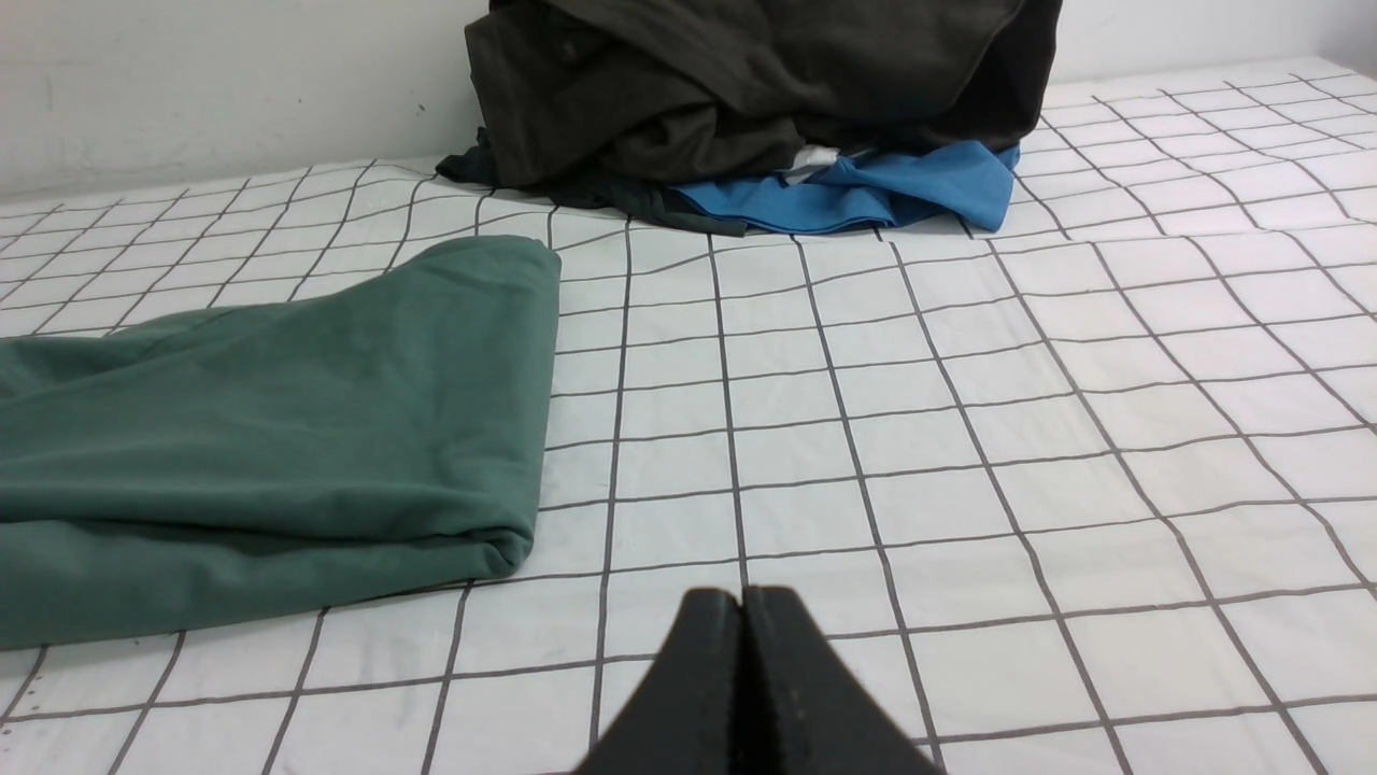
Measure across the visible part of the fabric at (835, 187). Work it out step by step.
Real size ≈ 19.4 cm
Opposite edges: (678, 190), (1011, 185)
Apparent size = sqrt((1011 - 678)^2 + (190 - 185)^2) = 333 px
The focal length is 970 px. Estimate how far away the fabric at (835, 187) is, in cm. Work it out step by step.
Depth = focal length * real size / apparent size = 970 * 19.4 / 333 = 56.5 cm
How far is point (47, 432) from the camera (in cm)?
42.1
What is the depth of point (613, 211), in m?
0.614
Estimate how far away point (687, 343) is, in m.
0.473
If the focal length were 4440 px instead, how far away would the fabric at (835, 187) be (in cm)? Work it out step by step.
Depth = focal length * real size / apparent size = 4440 * 19.4 / 333 = 258.7 cm
